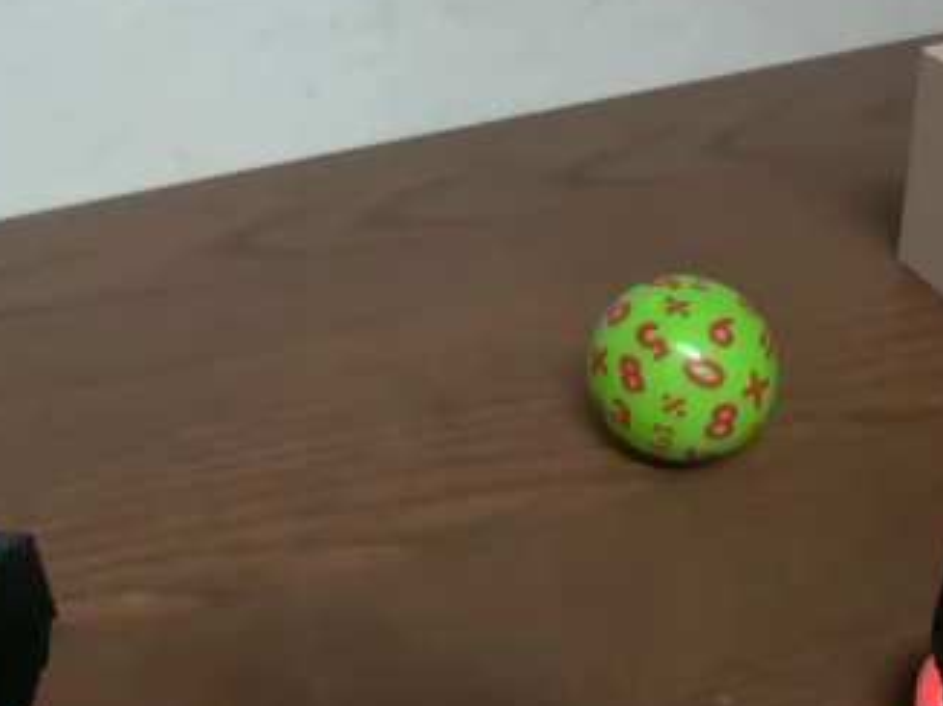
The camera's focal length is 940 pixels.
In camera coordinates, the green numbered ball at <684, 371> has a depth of 30.9 centimetres.
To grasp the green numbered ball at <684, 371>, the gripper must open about 6.3 centimetres.
